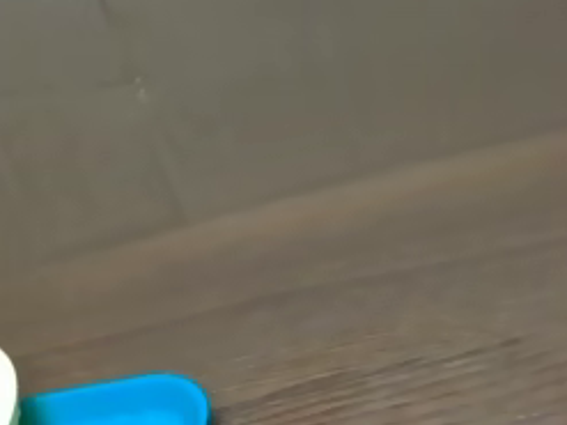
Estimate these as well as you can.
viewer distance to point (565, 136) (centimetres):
58.2
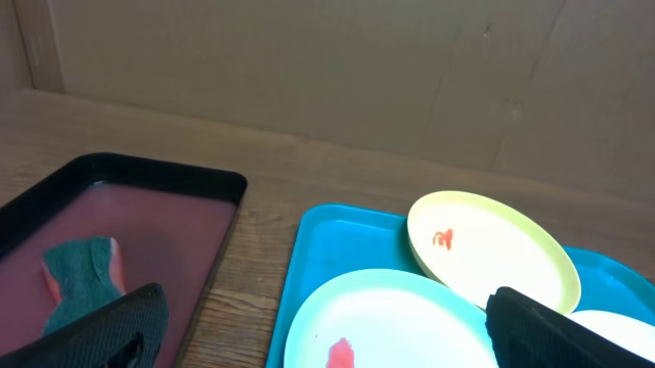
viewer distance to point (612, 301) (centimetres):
36.7
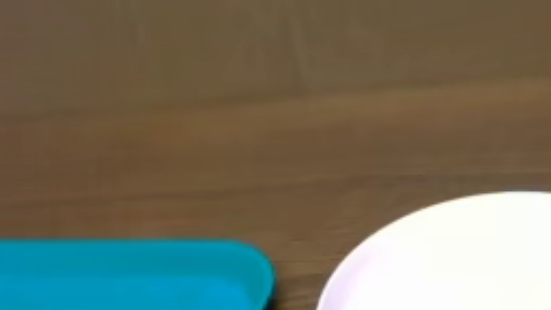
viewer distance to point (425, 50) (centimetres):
60.4
